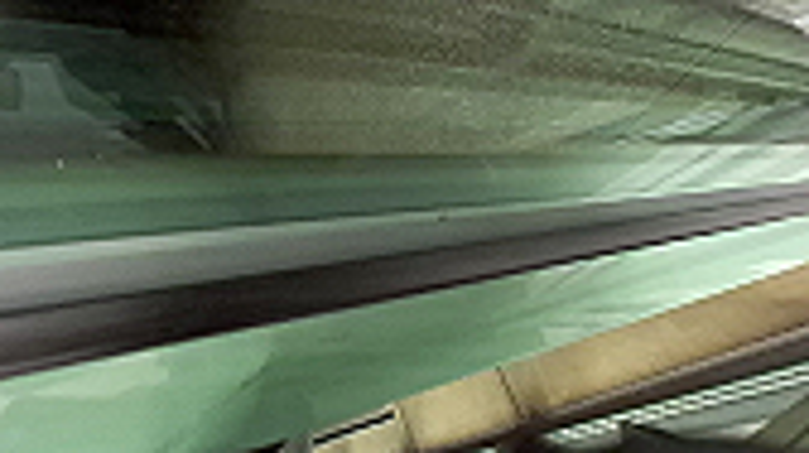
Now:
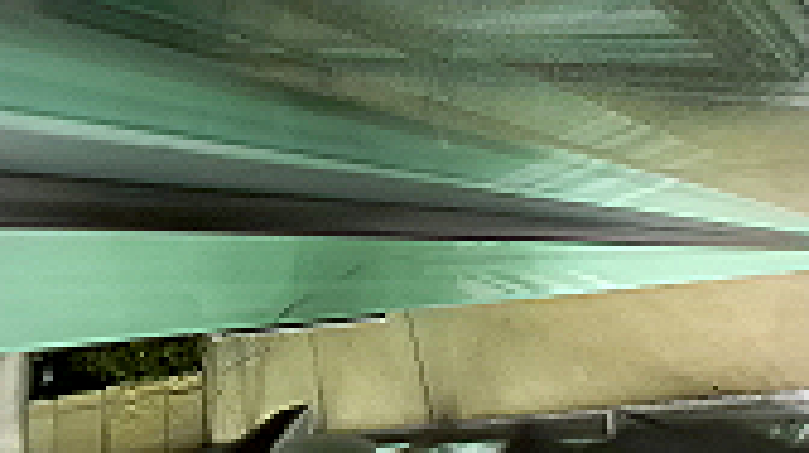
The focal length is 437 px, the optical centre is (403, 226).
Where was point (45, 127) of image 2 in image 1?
out of view
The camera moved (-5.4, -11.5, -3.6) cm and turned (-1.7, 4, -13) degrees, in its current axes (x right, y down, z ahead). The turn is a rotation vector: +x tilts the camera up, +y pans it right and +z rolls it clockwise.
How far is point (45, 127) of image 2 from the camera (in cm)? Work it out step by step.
In image 1: out of view, so can't triangulate
Depth by eye ~ 10.7 cm
